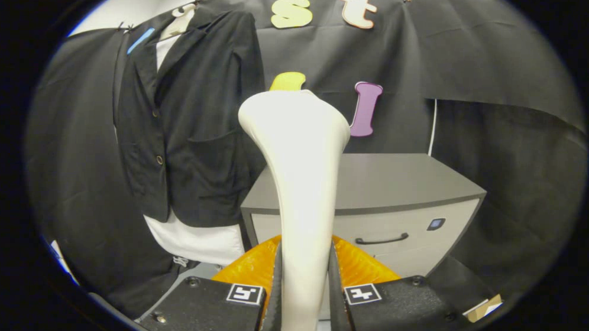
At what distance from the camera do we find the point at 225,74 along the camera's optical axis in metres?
0.33

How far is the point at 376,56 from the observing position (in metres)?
0.69

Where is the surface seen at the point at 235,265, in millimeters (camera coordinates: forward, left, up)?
(92, 36, -66)

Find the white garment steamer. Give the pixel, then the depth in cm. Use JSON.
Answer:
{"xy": [303, 181], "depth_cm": 12.7}

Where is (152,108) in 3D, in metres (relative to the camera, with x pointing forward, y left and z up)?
(0.333, 0.341, 0.149)

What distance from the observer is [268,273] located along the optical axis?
8.7 centimetres

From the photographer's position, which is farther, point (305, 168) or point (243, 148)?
point (243, 148)

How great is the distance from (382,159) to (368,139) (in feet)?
1.34

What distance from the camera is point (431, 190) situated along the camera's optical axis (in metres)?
0.31

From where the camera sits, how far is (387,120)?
2.749 feet

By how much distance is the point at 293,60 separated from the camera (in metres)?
0.71

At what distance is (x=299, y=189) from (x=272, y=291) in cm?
7.7

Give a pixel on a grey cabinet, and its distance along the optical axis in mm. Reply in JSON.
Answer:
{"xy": [416, 181], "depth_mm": 364}

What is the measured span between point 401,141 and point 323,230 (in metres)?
0.92

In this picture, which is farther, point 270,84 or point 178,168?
point 270,84

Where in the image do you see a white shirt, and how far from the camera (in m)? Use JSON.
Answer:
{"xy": [197, 240], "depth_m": 0.420}

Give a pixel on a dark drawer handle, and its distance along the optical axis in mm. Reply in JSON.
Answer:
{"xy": [384, 242], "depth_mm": 314}

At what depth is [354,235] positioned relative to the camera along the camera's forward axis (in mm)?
320

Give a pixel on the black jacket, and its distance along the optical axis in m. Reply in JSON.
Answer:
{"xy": [185, 122], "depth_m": 0.349}

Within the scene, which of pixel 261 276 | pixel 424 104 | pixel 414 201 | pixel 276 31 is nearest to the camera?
pixel 261 276

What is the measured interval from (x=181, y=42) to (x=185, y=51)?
45mm

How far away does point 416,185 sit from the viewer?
1.139 feet
